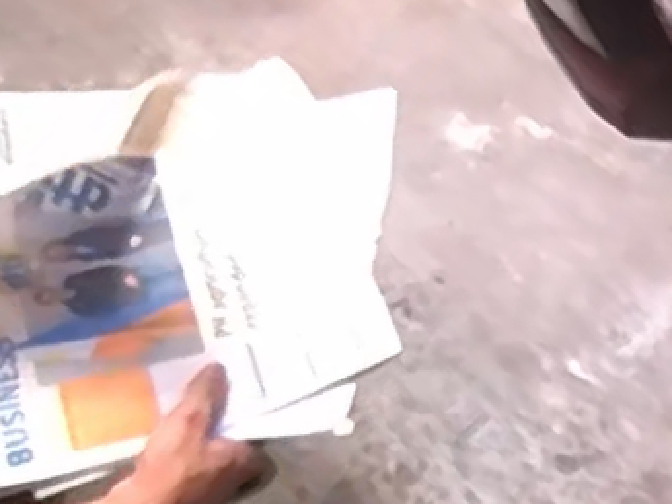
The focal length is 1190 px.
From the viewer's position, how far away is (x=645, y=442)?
1.098m

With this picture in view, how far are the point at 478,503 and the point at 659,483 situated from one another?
16.7 cm

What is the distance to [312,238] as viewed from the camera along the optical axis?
2.939 feet

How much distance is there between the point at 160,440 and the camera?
78.0 centimetres

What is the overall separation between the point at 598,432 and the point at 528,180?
0.378m

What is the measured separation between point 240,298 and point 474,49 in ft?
2.678

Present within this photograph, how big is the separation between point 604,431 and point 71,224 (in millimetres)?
532

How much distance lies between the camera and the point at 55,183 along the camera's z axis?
34.95 inches

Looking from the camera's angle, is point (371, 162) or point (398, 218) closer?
point (371, 162)

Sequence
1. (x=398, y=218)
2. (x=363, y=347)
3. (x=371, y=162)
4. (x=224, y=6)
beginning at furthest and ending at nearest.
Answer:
(x=224, y=6), (x=398, y=218), (x=371, y=162), (x=363, y=347)

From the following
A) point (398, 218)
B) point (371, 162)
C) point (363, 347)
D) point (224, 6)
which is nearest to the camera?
point (363, 347)

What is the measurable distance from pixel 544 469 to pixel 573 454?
32 millimetres

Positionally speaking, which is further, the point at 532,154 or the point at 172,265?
the point at 532,154

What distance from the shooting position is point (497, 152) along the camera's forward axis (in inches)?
56.58

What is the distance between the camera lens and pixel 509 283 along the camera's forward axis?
4.156ft

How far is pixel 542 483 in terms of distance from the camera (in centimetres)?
108.5

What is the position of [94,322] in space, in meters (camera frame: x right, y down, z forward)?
(-0.165, 0.049, 0.860)

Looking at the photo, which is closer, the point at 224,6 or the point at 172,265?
the point at 172,265

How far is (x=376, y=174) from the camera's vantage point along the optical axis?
92.6 cm

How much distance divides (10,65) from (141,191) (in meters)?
0.889

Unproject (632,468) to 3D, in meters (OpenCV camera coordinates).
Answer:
(0.275, 0.200, 1.081)

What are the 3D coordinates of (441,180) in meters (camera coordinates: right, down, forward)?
(0.126, -0.085, 1.399)

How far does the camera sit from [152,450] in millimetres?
778
